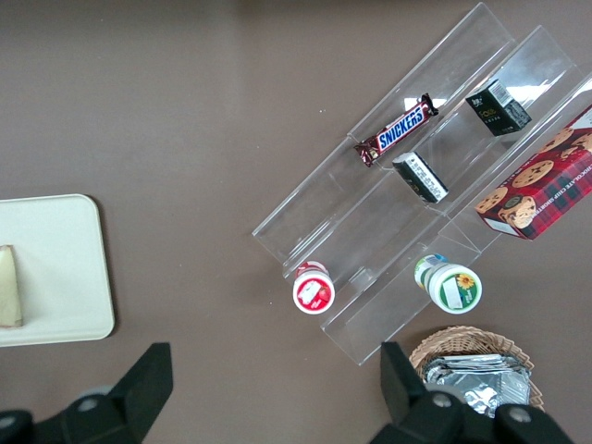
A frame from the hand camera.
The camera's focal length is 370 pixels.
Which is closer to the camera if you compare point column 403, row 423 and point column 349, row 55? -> Point column 403, row 423.
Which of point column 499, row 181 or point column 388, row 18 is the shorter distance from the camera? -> Point column 499, row 181.
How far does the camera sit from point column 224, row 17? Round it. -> About 23 inches.
